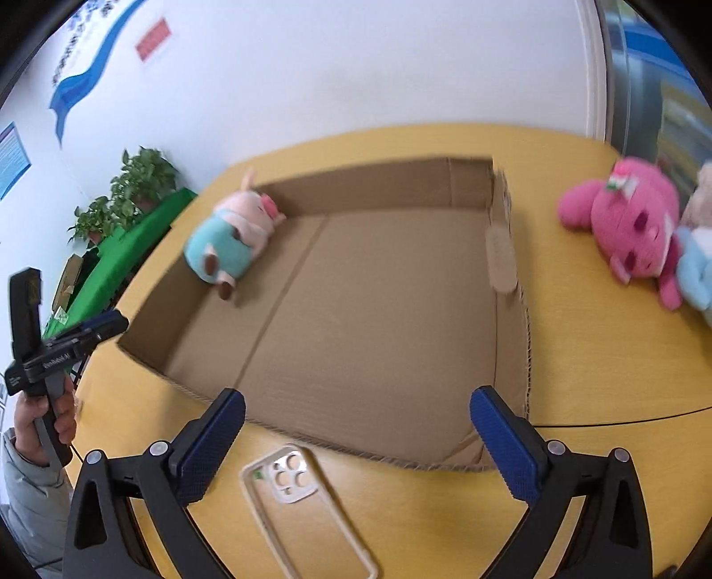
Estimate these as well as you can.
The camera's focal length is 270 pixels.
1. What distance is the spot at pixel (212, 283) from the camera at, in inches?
roughly 15.8 inches
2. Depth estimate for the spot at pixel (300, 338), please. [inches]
roughly 11.4 inches
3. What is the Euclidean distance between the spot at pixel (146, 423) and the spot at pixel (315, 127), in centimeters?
roughly 90.5 centimeters
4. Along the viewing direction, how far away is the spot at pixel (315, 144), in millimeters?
roughly 751 millimeters
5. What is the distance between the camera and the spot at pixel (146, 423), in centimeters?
roughly 27.9 centimeters
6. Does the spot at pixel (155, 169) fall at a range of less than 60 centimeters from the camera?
no
